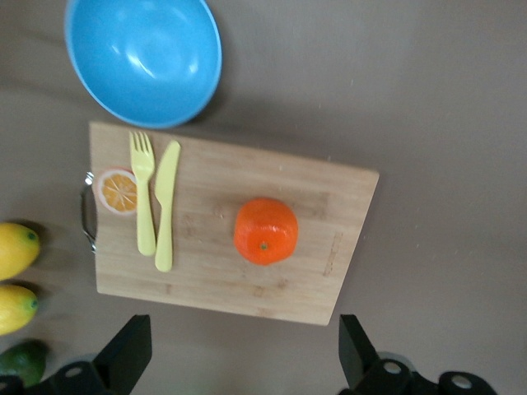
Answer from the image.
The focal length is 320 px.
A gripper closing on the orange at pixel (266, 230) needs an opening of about 6.8 cm.
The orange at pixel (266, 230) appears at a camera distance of 33.5 cm.
